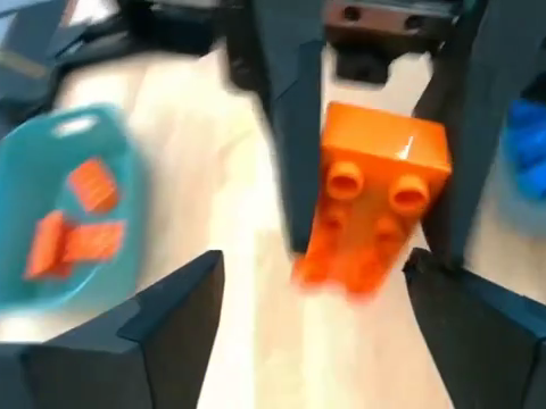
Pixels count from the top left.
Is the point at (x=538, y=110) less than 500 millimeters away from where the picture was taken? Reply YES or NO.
YES

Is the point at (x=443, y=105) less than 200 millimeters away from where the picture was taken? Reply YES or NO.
YES

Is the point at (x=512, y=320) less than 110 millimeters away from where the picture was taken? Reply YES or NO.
YES

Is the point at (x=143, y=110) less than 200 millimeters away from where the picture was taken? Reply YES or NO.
NO

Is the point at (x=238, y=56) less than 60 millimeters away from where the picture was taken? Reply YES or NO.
NO

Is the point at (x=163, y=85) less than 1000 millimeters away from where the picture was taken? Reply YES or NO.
YES

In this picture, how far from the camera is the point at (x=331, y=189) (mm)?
92 millimeters, roughly.

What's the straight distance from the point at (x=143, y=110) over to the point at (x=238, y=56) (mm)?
Around 427 millimeters, point to point.

